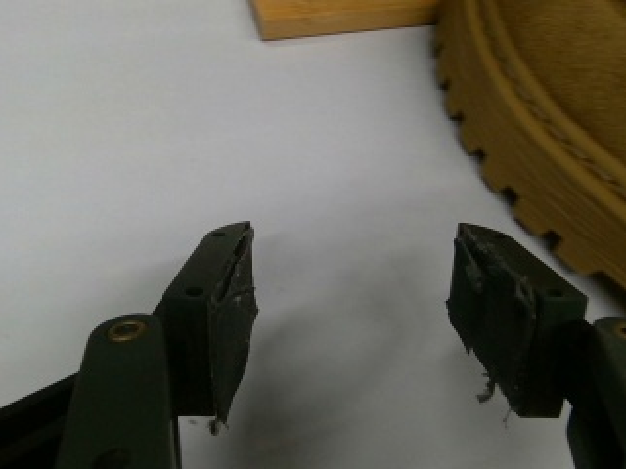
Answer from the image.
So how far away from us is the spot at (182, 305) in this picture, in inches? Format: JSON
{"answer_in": 2.7}
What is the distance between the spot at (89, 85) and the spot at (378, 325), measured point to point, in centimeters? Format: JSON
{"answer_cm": 13.8}
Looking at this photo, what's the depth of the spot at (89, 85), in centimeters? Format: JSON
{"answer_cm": 16.1}
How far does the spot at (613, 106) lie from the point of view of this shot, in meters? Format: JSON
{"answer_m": 0.120}
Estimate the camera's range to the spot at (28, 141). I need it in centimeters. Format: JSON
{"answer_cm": 14.5}
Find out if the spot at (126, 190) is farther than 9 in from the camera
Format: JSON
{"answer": false}
